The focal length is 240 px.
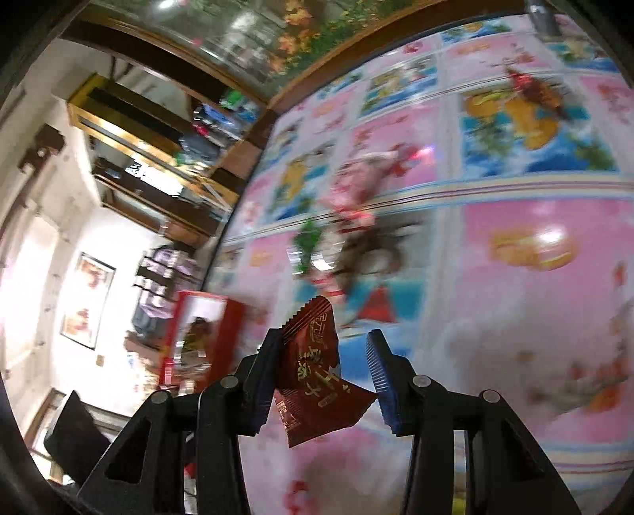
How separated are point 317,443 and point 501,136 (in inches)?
10.22

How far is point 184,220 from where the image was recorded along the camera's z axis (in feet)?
11.157

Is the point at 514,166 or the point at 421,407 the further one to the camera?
the point at 514,166

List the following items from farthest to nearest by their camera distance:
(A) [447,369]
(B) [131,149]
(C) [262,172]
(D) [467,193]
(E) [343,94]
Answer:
(B) [131,149] → (C) [262,172] → (E) [343,94] → (D) [467,193] → (A) [447,369]

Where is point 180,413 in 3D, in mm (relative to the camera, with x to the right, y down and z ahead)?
(-49, 48, 62)

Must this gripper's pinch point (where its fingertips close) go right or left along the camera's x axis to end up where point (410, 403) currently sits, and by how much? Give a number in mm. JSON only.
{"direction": "right", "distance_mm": 28}

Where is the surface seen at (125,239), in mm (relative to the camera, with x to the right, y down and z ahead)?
(-4293, -712, 3944)

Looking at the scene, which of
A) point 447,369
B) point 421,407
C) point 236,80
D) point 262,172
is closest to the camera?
point 421,407

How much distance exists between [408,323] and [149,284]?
3272mm

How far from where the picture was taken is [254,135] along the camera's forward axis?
4.269ft

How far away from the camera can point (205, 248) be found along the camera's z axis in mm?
3857

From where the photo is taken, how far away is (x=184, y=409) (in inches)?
2.53

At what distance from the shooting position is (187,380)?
0.268m

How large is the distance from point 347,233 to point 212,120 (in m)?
1.867

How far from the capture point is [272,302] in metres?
0.248

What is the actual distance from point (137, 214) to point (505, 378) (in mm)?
5697

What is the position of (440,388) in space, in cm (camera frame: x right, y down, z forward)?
(4.0, 3.9, 7.0)

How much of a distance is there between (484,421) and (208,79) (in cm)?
186.9

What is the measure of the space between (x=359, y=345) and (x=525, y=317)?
10.3cm

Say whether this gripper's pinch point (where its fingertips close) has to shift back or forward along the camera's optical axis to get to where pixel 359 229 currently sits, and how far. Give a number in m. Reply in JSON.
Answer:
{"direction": "forward", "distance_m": 0.039}

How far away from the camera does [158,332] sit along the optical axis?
368.2cm

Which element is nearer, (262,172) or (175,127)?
(262,172)

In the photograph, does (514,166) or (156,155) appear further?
(156,155)

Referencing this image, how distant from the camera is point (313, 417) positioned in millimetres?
93

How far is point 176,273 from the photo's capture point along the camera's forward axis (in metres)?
2.742

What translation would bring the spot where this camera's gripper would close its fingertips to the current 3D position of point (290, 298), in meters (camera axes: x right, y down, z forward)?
(-0.032, -0.013, 0.099)

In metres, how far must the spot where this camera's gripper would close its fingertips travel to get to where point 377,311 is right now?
0.044
